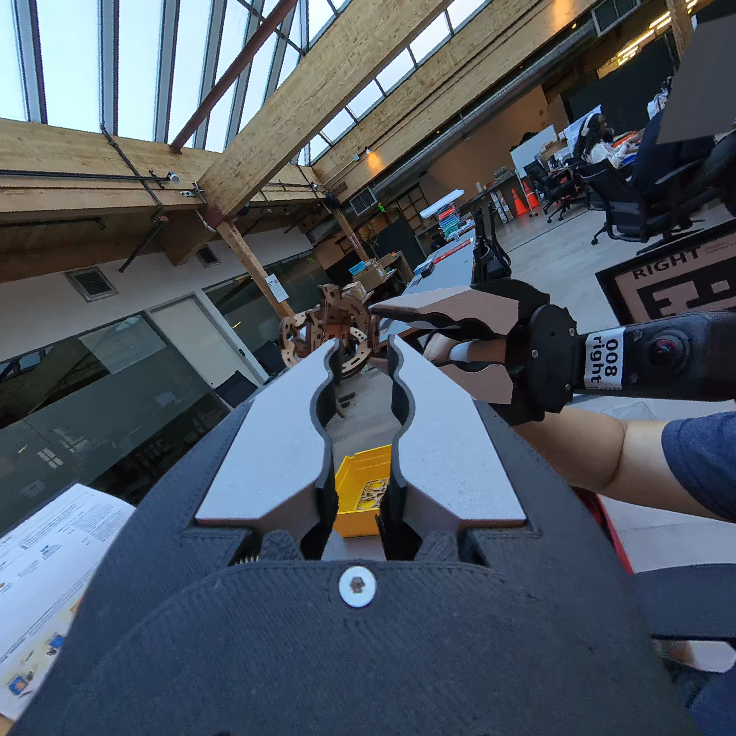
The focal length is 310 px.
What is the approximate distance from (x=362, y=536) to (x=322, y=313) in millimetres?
767

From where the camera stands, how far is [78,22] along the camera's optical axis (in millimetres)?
3095

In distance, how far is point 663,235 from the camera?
2.35 m

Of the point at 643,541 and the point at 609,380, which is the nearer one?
the point at 609,380

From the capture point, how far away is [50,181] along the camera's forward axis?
9.580 feet

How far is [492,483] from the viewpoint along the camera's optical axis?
0.231 feet

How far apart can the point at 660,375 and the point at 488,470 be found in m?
0.16

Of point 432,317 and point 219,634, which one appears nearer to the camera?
point 219,634

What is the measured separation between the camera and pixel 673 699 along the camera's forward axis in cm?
4.2

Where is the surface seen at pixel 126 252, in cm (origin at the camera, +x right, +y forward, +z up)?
(-355.4, 462.9, 170.0)

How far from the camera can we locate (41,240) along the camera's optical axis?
357.9 centimetres

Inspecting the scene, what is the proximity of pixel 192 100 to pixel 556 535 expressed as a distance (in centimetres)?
656.3

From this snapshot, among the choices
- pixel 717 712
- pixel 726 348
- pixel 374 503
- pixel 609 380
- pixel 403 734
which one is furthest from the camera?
pixel 374 503

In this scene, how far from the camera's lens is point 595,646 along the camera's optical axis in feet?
0.15

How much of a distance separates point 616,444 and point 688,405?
1.45 metres

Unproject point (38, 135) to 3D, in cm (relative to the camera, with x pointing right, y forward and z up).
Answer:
(-313.4, 299.5, 221.4)

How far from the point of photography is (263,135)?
3.96 meters

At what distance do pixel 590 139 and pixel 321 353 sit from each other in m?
4.41

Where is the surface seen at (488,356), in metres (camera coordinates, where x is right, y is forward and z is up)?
(0.086, 0.223, 0.008)

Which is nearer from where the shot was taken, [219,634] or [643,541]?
[219,634]

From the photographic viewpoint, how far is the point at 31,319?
3481mm

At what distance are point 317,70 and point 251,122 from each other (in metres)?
1.02

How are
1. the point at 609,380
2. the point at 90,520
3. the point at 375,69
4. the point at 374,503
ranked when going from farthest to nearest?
the point at 375,69, the point at 374,503, the point at 90,520, the point at 609,380
